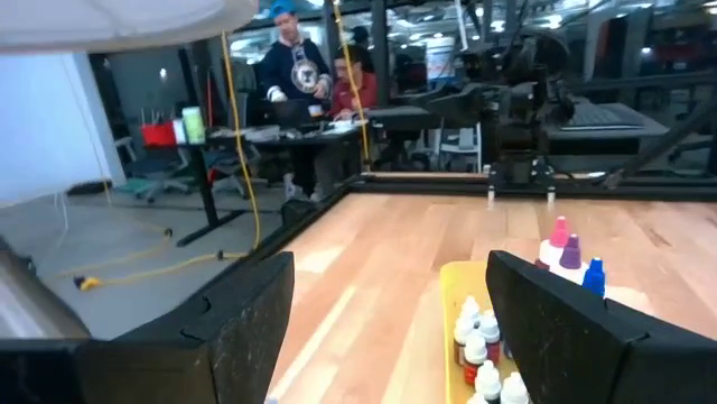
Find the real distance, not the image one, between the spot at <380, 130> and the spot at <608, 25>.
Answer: roughly 234 centimetres
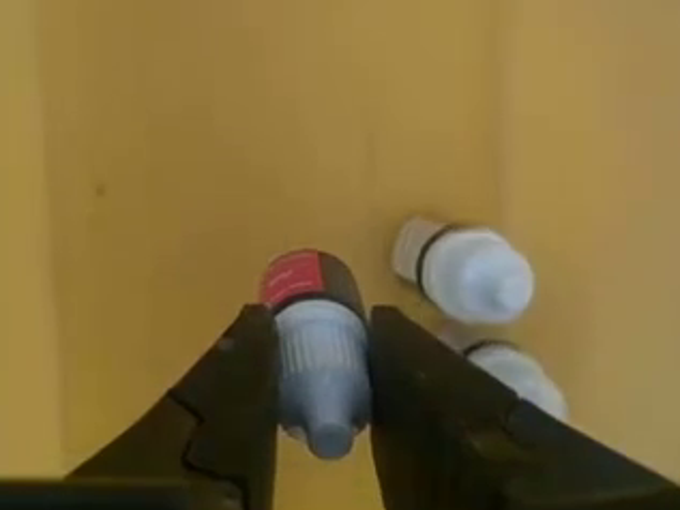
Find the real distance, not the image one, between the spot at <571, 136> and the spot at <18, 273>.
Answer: roughly 14 centimetres
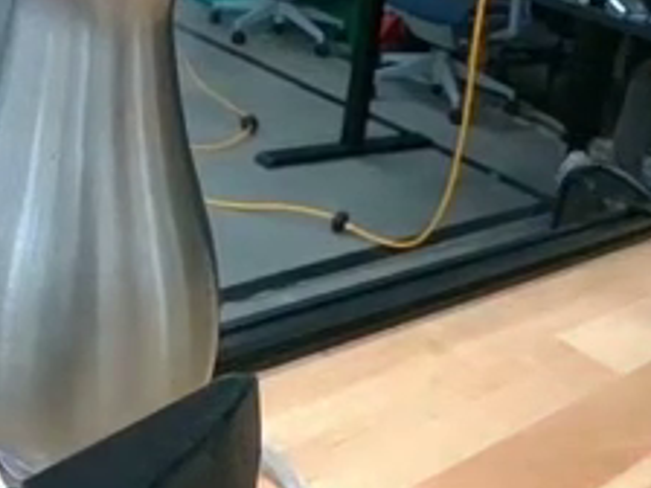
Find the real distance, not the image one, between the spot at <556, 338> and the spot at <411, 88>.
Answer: roughly 313 centimetres
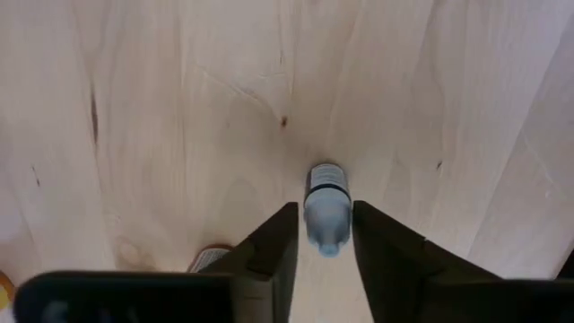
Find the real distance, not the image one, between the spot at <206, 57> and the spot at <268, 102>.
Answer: roughly 3 centimetres
